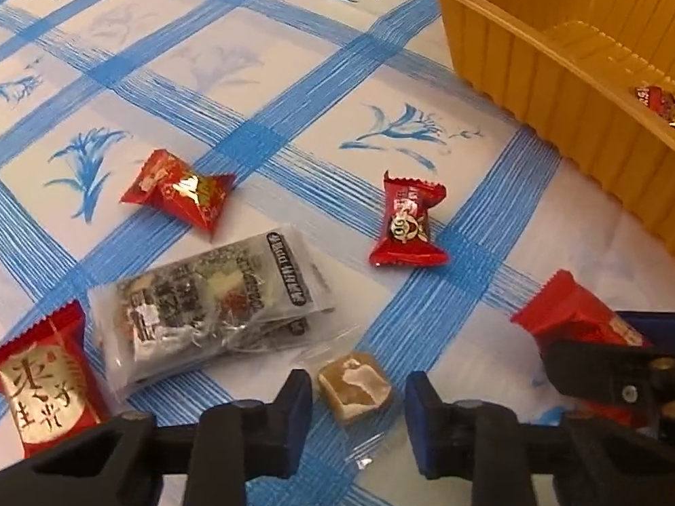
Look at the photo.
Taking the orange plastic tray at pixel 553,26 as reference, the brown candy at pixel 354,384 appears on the left side in the photo.
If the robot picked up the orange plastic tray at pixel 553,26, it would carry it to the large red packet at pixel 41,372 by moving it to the left in the frame.
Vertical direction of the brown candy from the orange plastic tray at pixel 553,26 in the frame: down
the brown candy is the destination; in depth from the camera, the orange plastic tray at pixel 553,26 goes closer
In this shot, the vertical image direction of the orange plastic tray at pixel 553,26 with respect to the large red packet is up.
